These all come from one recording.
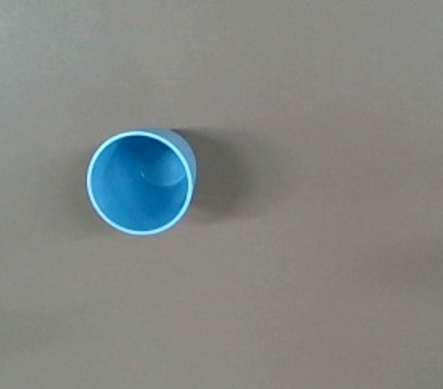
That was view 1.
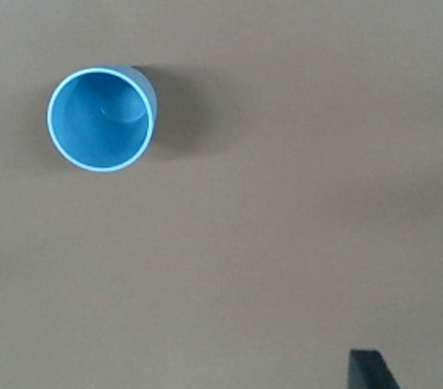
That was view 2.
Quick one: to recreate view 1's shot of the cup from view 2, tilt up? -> Yes.
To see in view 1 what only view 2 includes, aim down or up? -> Down.
